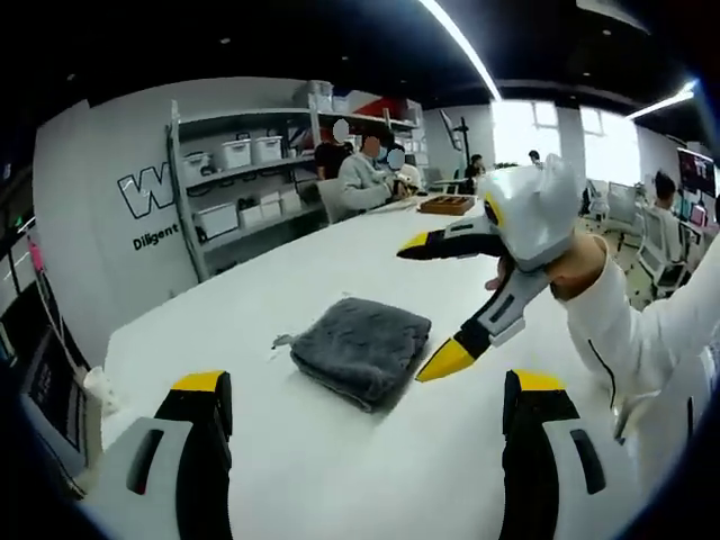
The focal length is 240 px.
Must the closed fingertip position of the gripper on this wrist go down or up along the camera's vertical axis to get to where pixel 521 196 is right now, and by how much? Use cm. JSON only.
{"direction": "up", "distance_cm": 10.2}

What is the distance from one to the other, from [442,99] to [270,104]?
467.4 centimetres

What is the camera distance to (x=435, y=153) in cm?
564.9

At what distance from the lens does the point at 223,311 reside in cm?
57.6

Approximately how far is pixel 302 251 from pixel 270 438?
30.74 inches

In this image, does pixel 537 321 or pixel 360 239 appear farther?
pixel 360 239

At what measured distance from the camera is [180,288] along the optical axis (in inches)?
76.14

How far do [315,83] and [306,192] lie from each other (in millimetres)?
1471

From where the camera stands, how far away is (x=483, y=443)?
7.96 inches

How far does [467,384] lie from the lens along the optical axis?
0.295 meters

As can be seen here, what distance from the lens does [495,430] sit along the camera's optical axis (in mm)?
213

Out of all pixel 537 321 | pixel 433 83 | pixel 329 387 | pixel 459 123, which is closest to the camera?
pixel 329 387

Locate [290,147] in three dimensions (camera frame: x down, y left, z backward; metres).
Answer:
(-1.612, 0.972, -2.744)

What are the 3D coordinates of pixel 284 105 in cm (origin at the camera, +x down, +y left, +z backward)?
(-221.5, 108.0, -250.5)

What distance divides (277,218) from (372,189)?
3.790 ft

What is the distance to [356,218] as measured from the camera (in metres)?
1.392

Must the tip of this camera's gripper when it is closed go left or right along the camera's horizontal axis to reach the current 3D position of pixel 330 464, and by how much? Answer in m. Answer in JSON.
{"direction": "left", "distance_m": 0.038}

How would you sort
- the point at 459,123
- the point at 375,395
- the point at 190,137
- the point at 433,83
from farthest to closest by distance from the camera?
the point at 459,123, the point at 433,83, the point at 190,137, the point at 375,395

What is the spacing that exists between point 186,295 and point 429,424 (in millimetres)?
889

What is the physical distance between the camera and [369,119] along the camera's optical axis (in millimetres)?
2965

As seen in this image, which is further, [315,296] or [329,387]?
[315,296]

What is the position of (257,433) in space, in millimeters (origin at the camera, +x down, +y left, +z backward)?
(230, 151, -250)

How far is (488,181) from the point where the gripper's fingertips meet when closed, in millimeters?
157

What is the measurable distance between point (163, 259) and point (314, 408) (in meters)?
2.445

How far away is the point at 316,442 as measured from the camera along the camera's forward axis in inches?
9.49

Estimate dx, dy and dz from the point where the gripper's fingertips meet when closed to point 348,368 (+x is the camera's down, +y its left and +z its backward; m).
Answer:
(0.079, 0.019, -0.170)
